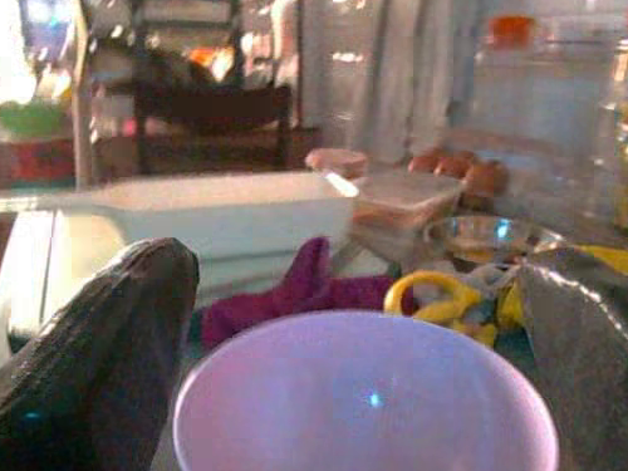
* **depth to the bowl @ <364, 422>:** 8.8 inches
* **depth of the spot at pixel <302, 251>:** 13.8 inches
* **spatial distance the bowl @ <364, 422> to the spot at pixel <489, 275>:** 7.7 inches
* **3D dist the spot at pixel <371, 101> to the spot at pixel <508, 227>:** 25.0 inches
